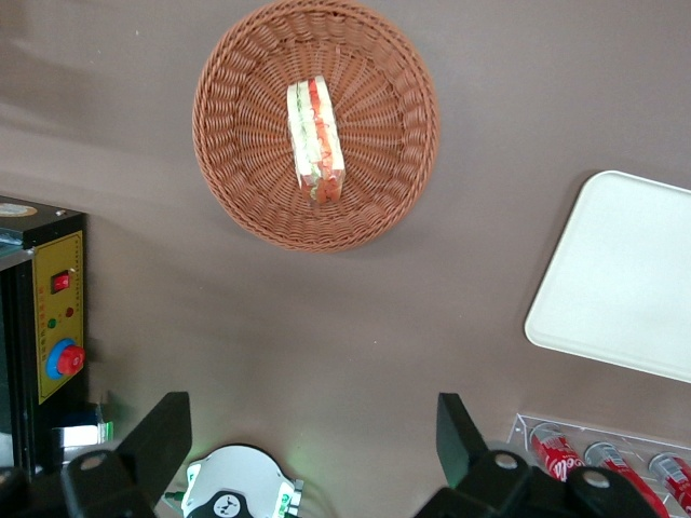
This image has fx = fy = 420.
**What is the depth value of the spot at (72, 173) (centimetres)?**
That's 58.1 centimetres.

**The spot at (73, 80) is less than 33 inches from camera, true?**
yes

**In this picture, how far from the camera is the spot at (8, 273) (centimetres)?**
Looks like 48.7 centimetres.

